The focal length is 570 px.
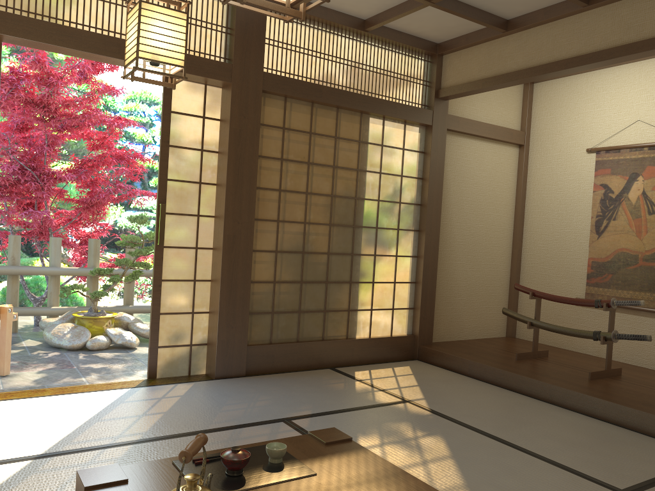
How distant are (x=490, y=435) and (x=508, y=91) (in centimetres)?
393

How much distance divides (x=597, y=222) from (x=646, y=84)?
4.29 ft

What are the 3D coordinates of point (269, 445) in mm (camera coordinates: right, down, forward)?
(-206, 711, 2018)

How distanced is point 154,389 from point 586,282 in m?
4.10

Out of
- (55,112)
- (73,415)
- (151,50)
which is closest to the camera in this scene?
(151,50)

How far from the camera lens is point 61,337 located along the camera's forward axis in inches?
212

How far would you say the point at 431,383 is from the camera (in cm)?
452

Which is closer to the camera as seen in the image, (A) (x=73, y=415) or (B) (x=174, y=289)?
(A) (x=73, y=415)

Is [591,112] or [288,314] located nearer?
[288,314]

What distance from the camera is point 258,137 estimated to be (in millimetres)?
4367

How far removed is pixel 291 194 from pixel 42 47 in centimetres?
203

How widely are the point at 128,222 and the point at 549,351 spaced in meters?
7.42

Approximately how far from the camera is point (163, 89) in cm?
414

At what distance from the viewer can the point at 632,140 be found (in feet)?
17.1

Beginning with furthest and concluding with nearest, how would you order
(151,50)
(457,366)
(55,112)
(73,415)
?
1. (55,112)
2. (457,366)
3. (73,415)
4. (151,50)

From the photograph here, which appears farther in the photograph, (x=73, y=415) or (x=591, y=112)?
(x=591, y=112)

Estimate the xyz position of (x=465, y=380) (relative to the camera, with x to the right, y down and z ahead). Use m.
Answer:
(1.14, 1.12, 4.69)

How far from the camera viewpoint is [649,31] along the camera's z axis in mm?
3770

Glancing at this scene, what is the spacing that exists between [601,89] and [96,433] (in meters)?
5.23

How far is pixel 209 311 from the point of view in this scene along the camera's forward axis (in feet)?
14.5

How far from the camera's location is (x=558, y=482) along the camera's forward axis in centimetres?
279

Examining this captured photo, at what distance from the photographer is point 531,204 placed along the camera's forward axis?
609 cm

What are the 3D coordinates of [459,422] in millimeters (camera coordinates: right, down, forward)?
(842, 1128, 3617)
